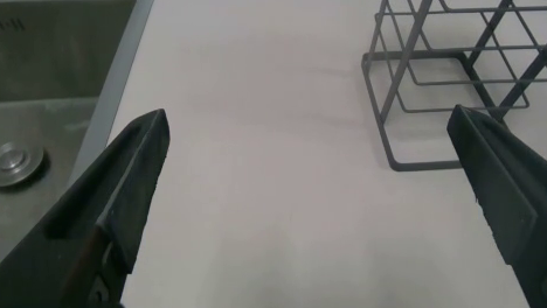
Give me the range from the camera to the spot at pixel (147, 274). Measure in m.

It's 0.287 m away.

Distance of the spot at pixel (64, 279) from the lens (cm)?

Roughly 6.9 cm from the viewpoint.

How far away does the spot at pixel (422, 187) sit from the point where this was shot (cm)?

It's about 32.5 cm away.

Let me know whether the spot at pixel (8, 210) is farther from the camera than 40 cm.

Yes.

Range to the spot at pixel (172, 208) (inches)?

Looks like 12.5 in.

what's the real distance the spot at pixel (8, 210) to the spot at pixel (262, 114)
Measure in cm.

Roughly 41.6 cm.

